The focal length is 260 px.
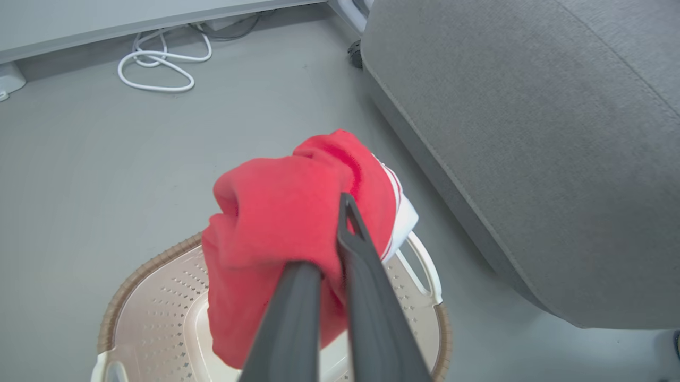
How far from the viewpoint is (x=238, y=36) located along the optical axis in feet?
1.951

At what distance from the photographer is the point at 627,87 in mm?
202

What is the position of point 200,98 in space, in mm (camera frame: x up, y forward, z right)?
(167, 503, -277)

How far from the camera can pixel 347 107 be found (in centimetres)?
56.5

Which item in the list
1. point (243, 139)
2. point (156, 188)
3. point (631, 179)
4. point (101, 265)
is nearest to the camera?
point (631, 179)

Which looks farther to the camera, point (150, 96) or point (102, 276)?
point (150, 96)

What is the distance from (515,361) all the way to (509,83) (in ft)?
1.390

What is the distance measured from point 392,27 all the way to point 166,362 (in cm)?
50.6

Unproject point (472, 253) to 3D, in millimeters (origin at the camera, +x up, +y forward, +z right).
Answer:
(-127, 463, 237)

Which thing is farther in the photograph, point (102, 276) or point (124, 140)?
point (124, 140)

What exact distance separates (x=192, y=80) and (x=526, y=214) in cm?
60.8

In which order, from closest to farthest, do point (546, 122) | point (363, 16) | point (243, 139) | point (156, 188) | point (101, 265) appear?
point (546, 122), point (101, 265), point (156, 188), point (243, 139), point (363, 16)

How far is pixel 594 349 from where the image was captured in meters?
0.426

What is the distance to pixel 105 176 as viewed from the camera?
40.3cm

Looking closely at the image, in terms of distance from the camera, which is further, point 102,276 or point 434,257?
point 434,257

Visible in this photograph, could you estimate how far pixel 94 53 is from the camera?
1.640 feet

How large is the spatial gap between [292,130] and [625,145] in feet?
1.508

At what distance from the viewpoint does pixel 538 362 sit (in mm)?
403

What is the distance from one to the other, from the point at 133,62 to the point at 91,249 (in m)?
0.381

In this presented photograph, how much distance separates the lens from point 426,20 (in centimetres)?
32.2

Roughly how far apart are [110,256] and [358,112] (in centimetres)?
49.7

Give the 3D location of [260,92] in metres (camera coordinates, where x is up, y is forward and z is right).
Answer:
(0.192, 0.539, -0.167)

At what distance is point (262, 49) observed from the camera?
1.954 ft
